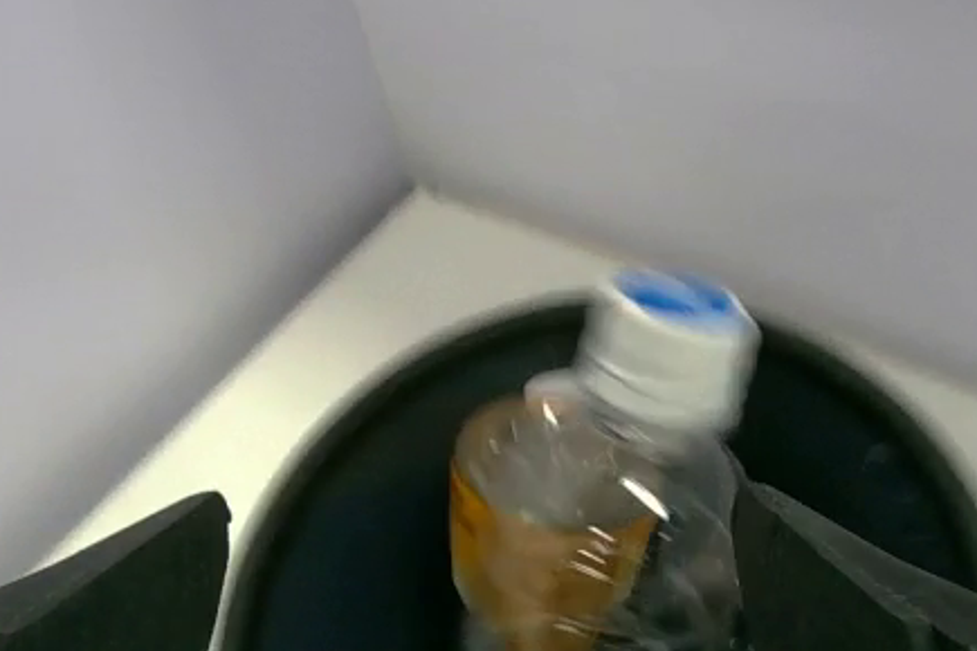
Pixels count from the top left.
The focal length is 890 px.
Which way is the bin at pixel [293, 591] from the fingertips, left or right, and how far?
=> 5.7 cm left.
Which way is the white-blue cap at pixel [573, 591] from the fingertips, left or right, and how far?
=> 2.4 cm right.
How far is the bin at pixel [293, 591] from me, looking through this camera?
=> 25.5 cm.
From the tips of the fingers, how far forward along the approach axis is the white-blue cap at pixel [573, 591]?
=> 3.8 cm.
